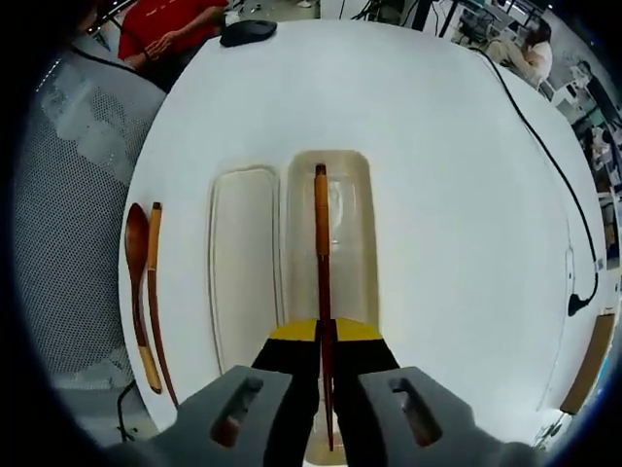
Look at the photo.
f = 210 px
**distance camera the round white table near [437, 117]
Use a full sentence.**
The z-distance from the camera to the round white table near [437, 117] is 165 millimeters.

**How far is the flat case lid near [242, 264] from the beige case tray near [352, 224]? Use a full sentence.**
The flat case lid near [242, 264] and the beige case tray near [352, 224] sit about 80 millimeters from each other.

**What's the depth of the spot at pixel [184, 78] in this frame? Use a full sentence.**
Along the camera's viewing axis, the spot at pixel [184, 78] is 196 millimeters out.

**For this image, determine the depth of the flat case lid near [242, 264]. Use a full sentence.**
Relative to the camera, the flat case lid near [242, 264] sits at a depth of 134 millimeters.

